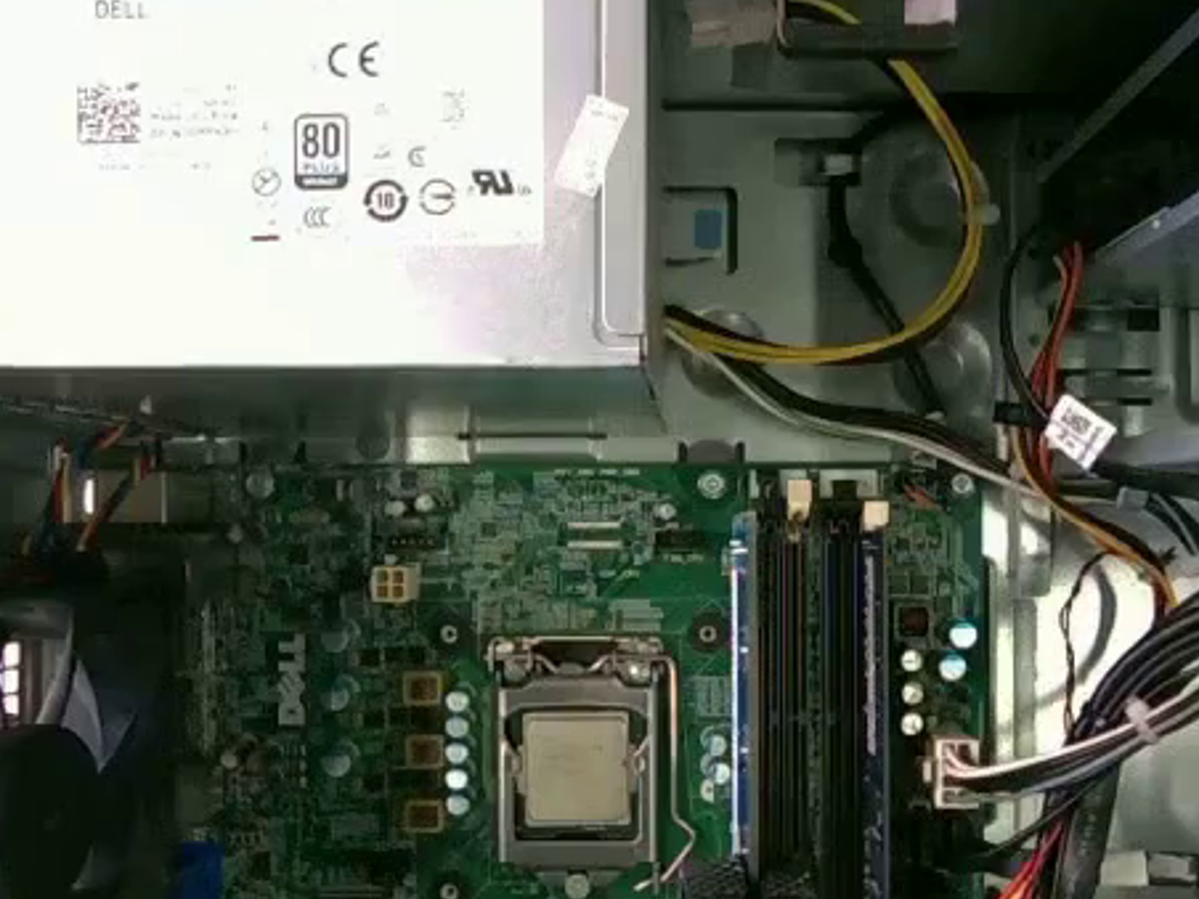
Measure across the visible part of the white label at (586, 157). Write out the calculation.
Actual size: about 1.3 cm
Edge pixels: (575, 189), (607, 102)
Apparent size = sqrt((607 - 575)^2 + (189 - 102)^2) = 93 px
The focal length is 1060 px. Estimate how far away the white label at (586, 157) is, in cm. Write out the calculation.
Distance from the camera = focal length * actual size / apparent size = 1060 * 1.3 / 93 = 14.8 cm
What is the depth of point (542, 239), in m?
0.15
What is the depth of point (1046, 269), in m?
0.29
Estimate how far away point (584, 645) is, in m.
0.29
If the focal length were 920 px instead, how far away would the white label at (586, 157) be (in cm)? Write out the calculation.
Distance from the camera = focal length * actual size / apparent size = 920 * 1.3 / 93 = 12.9 cm
